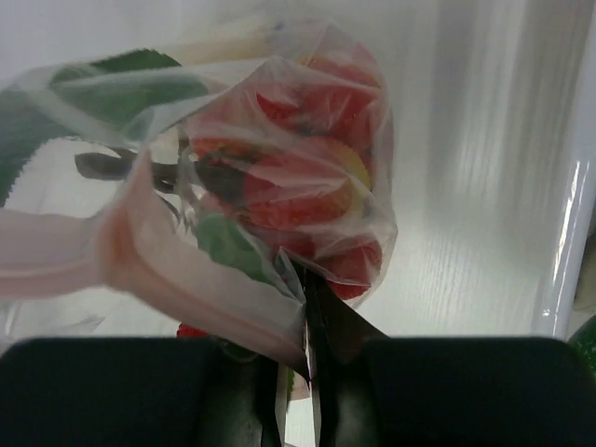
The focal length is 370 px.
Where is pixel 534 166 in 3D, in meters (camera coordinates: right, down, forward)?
(0.149, -0.039, 0.232)

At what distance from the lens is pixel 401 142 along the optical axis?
256 mm

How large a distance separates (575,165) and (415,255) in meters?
0.115

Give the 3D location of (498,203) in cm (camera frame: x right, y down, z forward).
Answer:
(13.4, -1.6, 24.6)

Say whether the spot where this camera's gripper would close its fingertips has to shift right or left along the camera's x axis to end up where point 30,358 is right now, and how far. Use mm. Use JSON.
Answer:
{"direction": "left", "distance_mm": 23}

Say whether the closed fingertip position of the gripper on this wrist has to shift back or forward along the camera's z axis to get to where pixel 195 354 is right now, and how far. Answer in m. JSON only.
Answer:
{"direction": "back", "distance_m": 0.107}

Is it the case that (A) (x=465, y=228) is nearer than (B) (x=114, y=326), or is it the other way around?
(A) (x=465, y=228)

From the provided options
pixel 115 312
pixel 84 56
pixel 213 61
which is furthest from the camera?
pixel 115 312

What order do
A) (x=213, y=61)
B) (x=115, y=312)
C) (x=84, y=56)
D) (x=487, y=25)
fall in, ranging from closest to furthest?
(x=487, y=25)
(x=213, y=61)
(x=84, y=56)
(x=115, y=312)

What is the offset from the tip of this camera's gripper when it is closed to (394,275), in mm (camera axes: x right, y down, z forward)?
(74, 18, 137)

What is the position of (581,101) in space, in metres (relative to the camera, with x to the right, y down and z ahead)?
(0.166, -0.075, 0.214)

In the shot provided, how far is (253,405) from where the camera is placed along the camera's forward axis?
0.244ft

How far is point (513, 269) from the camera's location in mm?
255

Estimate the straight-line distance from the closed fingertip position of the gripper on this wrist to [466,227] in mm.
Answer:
162

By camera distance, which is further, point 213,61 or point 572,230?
point 213,61

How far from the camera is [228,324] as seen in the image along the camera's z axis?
0.087m

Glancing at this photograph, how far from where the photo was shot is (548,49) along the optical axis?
21.2 centimetres

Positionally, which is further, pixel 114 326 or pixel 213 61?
pixel 114 326

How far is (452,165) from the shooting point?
0.249 meters

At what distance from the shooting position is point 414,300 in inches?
11.28

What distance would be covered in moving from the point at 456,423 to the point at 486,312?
0.275 metres

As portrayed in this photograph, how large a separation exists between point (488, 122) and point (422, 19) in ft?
0.257

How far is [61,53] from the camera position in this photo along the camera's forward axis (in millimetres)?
331

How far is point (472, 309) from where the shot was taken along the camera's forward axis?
27.3 cm

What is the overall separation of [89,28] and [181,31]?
9.5cm

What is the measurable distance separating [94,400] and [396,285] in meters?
0.276

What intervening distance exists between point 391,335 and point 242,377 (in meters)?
0.034
